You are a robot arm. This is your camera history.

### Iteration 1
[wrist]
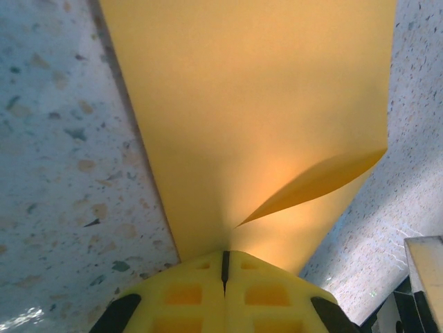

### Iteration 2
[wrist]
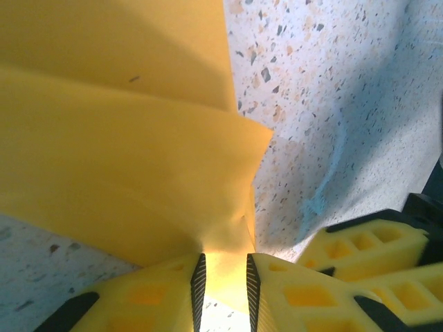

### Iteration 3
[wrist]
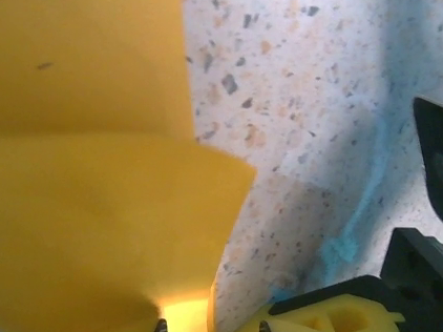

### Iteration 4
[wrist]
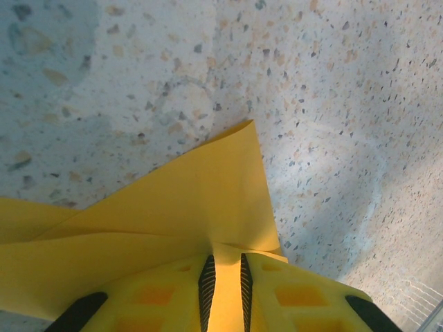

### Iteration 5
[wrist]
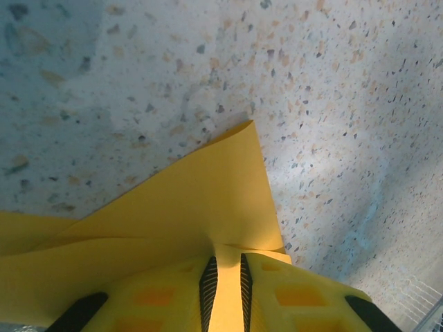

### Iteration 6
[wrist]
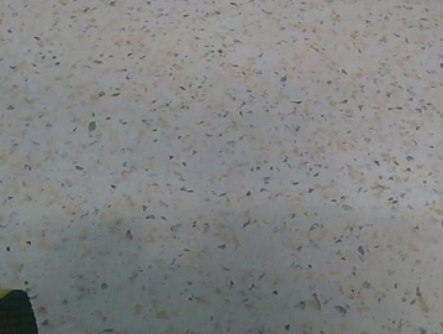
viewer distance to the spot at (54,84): 9 inches
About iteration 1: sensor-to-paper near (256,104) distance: 3 inches
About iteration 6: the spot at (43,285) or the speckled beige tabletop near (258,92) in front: the spot at (43,285)
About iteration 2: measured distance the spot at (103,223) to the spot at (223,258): 2 inches
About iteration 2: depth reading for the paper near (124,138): 2 inches
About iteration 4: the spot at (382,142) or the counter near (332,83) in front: the counter near (332,83)
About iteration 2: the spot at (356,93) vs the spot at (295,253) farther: the spot at (295,253)
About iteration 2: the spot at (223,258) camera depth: 4 inches
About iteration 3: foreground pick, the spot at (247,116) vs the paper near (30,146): the paper near (30,146)
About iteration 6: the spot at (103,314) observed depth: 7 inches
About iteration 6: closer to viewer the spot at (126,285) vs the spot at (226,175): the spot at (126,285)
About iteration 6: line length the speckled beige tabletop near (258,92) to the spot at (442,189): 4 inches
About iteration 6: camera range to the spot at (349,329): 7 inches
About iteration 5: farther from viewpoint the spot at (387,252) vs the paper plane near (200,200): the spot at (387,252)
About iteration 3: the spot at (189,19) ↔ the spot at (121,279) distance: 2 inches
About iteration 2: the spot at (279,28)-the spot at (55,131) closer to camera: the spot at (55,131)
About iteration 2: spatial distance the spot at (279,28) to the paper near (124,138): 2 inches
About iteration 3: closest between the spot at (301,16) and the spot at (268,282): the spot at (301,16)
